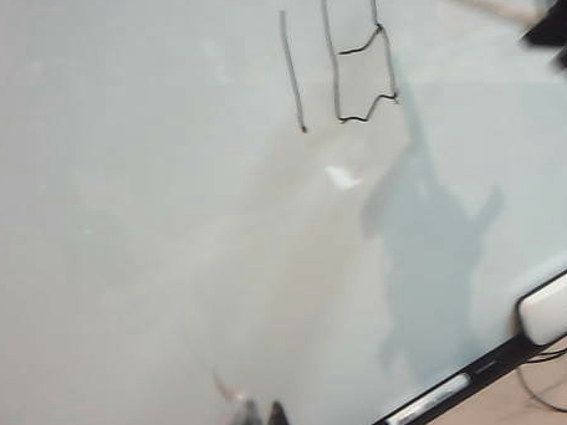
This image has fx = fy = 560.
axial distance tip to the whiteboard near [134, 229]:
34.9 cm
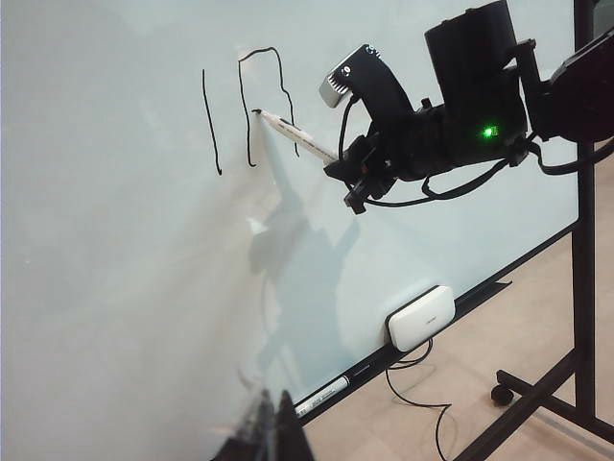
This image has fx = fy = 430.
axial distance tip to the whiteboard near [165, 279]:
32.9 cm
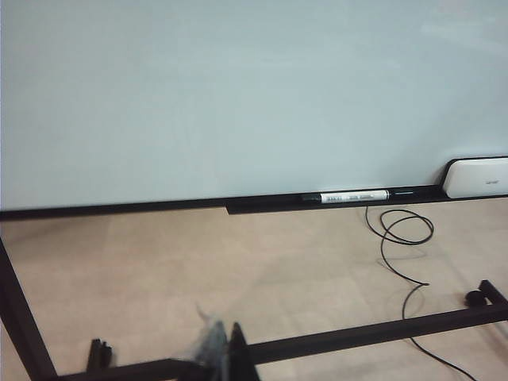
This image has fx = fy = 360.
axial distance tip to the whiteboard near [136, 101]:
34.9 cm
